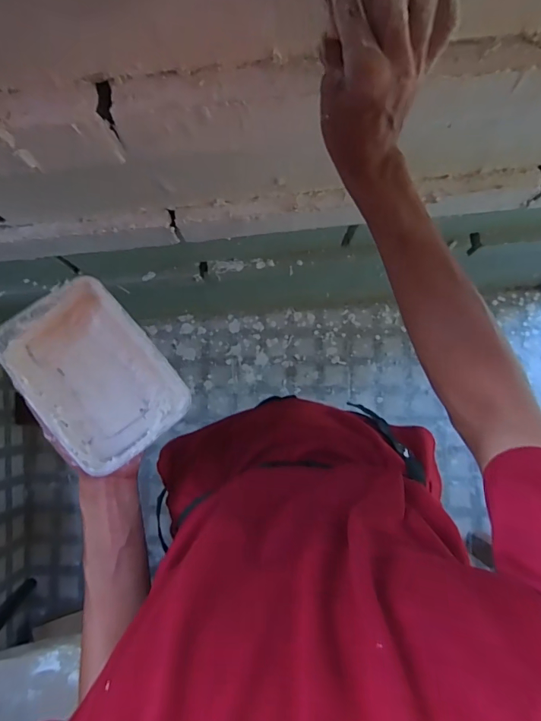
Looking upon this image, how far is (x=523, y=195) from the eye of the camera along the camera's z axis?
29.12 inches

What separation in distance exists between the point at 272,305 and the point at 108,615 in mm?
1230

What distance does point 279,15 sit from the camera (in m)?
0.400

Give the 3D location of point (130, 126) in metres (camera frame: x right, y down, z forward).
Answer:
(-0.153, -0.255, 0.459)

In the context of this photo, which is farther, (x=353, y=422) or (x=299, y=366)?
(x=299, y=366)

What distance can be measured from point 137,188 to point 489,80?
0.519 metres

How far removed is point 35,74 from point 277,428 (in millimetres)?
448

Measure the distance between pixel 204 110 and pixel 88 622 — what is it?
0.516 meters

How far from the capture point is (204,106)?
1.461ft

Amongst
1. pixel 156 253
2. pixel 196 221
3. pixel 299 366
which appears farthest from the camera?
pixel 299 366

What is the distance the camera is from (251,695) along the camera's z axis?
0.214 metres

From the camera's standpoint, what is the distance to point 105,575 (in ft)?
1.353

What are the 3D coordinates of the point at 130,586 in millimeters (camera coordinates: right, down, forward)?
(-136, 219, 423)

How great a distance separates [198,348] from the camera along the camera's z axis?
153.0cm

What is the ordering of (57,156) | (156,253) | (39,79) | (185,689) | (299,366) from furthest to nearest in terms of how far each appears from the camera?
(299,366), (156,253), (57,156), (39,79), (185,689)

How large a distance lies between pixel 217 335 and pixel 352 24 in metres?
1.283

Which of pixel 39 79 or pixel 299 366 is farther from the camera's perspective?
pixel 299 366

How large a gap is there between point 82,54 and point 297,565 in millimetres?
499

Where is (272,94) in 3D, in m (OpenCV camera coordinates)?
(0.002, -0.274, 0.440)

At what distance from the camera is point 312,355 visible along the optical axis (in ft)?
5.014

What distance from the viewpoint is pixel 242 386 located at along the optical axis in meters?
1.509

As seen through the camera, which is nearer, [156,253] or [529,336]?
[156,253]

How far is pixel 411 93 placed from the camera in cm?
32.6
